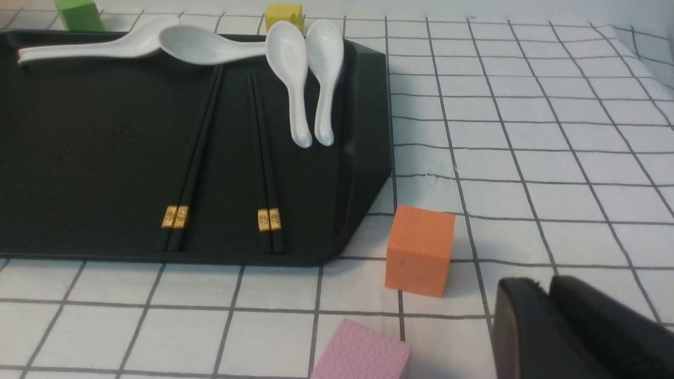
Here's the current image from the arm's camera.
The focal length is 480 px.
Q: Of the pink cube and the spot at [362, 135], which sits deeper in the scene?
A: The spot at [362, 135]
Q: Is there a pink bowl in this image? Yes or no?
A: No
